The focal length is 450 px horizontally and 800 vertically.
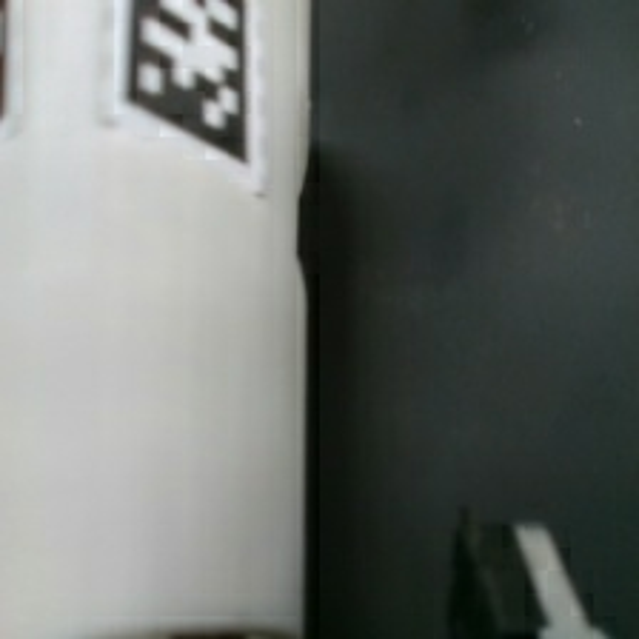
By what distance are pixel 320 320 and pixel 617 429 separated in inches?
2.84

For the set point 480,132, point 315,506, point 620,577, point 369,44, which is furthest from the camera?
point 369,44

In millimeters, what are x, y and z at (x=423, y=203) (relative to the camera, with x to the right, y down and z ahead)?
(29, -18, 131)

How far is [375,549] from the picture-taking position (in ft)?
0.339

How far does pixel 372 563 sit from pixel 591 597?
44mm

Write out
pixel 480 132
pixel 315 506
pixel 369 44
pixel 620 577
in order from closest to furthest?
pixel 620 577
pixel 315 506
pixel 480 132
pixel 369 44

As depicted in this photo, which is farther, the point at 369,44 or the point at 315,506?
the point at 369,44

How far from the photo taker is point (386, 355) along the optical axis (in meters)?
0.118

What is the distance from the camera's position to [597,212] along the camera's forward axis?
0.117 m

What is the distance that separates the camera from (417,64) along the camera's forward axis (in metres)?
0.150

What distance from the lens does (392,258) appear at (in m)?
0.128

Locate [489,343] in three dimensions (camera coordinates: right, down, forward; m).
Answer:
(0.041, 0.004, 0.113)

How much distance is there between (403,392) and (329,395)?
19mm

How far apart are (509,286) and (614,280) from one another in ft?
0.079

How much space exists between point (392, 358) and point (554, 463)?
0.039m

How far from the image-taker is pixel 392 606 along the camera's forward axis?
0.324 feet

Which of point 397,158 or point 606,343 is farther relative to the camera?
point 397,158

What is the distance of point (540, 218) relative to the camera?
121 mm

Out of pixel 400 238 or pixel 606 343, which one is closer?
pixel 606 343

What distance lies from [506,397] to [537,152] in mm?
45

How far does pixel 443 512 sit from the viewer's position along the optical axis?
102 mm

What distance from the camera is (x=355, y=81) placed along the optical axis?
0.506 feet

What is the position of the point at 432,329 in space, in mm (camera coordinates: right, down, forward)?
(28, 2, 117)
